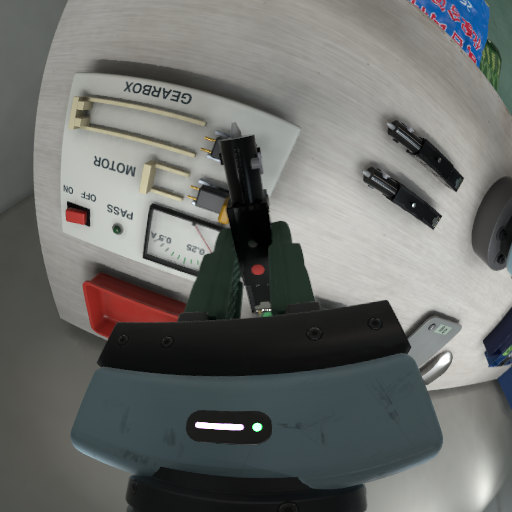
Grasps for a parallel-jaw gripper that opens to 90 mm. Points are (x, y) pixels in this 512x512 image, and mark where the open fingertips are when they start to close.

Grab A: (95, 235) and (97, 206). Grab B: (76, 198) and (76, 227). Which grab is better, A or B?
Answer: B

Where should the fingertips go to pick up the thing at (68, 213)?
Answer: [[78, 200], [78, 228]]

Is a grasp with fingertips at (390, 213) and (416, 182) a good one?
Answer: Yes

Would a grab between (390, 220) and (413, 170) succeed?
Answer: Yes

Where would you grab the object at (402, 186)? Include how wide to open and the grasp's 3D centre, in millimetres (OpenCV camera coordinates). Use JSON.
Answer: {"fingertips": [[392, 212], [411, 180]], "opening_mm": 46, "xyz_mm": [173, -70, 231]}

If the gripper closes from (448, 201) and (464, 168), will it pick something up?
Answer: No

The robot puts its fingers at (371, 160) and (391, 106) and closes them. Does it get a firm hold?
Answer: No

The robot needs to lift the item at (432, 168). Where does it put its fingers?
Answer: [[416, 170], [432, 138]]

